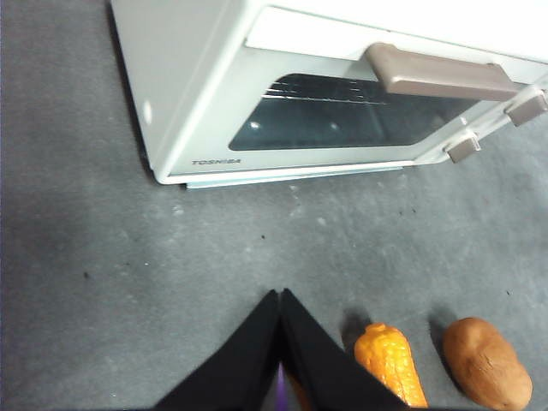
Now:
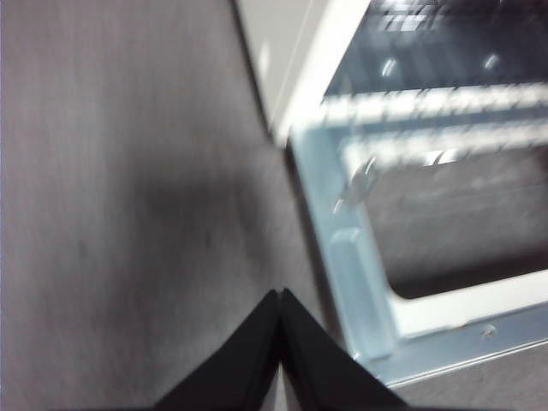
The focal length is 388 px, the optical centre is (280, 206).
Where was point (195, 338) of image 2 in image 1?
[74, 367]
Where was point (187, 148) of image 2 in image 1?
[68, 187]
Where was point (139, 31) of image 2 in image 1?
[18, 71]
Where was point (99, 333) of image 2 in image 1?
out of view
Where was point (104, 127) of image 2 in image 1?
out of view
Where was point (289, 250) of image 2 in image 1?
[167, 280]
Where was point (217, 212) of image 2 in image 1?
[98, 247]
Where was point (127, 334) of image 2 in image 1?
[3, 368]
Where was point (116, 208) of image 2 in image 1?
out of view
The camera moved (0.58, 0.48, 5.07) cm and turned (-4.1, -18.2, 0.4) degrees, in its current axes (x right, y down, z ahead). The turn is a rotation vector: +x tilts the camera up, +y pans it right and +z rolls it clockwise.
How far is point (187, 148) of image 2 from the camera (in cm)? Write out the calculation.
Match in image 1: (68, 187)
Lens distortion: small
With the camera's turn undone = (68, 187) rotated by (4.1, 18.2, -0.4) degrees = (208, 163)
Shift in x = 208 − 187 = 21 px
Pixels from centre = 208 − 280 = -72 px
Depth = (focal length × move right − pixels from centre × move ahead) / shift = (388 × 0.58 − (-72) × 5.07) / 21 = (225.04 − (-365.04)) / 21 = 590.08 / 21 = 28.1 cm
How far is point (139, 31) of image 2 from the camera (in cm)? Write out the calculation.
Match in image 1: (18, 71)
Lens distortion: small
With the camera's turn undone = (18, 71) rotated by (4.1, 18.2, -0.4) degrees = (165, 62)
Shift in y = 62 − 31 = 31 px
Pixels from centre = 62 − 206 = -144 px
Depth = (focal length × move down − pixels from centre × move ahead) / shift = (388 × 0.48 − (-144) × 5.07) / 31 = (186.24 − (-730.08)) / 31 = 916.32 / 31 = 29.6 cm
